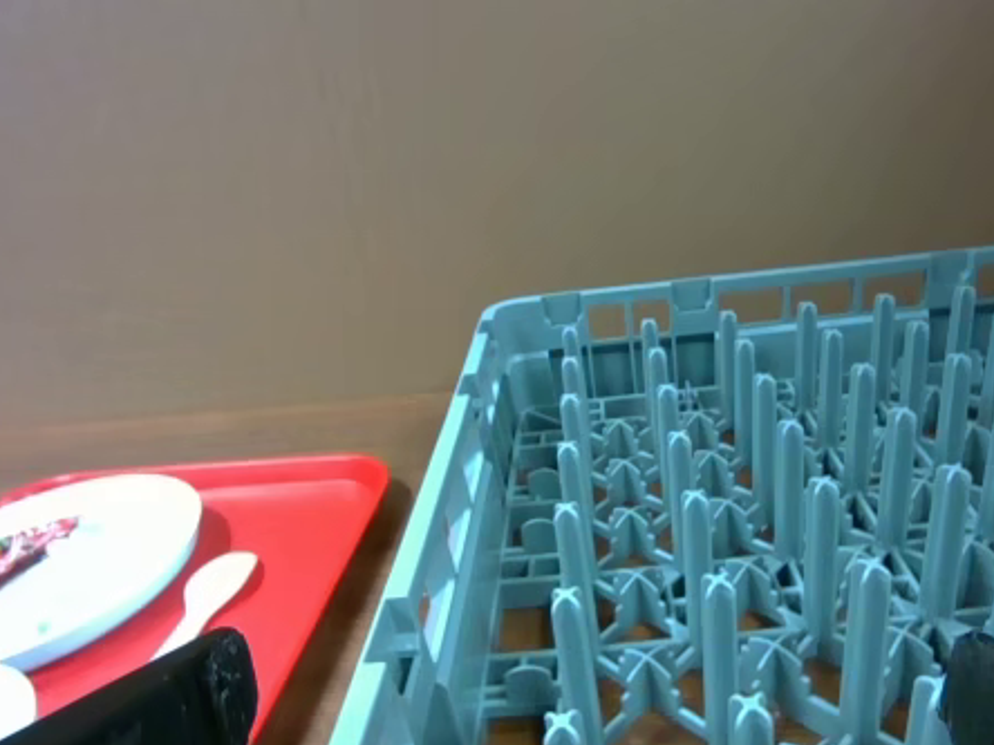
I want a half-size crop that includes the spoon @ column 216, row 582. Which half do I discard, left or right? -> right
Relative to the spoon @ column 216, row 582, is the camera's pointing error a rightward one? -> yes
